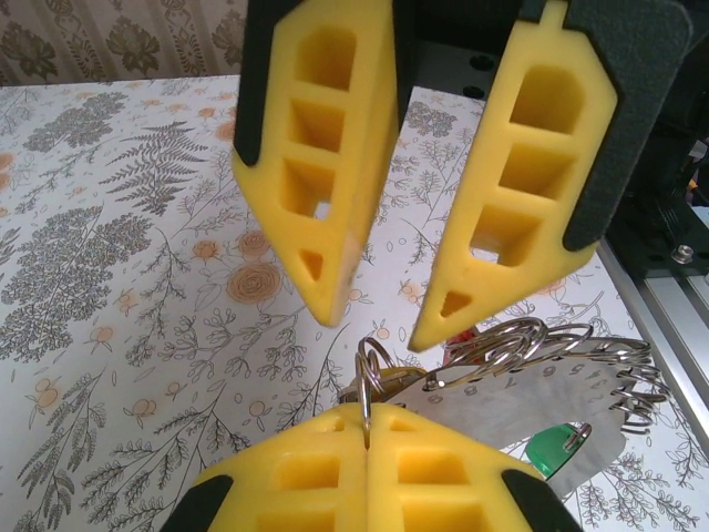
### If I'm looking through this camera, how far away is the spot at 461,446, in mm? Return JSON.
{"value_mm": 71}

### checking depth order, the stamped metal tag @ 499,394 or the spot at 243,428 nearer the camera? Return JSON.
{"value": "stamped metal tag @ 499,394"}

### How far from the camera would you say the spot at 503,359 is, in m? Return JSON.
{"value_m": 0.097}

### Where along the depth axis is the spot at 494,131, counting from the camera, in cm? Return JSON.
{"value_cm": 7.3}

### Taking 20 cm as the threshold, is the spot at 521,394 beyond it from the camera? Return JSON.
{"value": false}

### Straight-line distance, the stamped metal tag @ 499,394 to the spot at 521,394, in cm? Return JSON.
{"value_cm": 0.6}

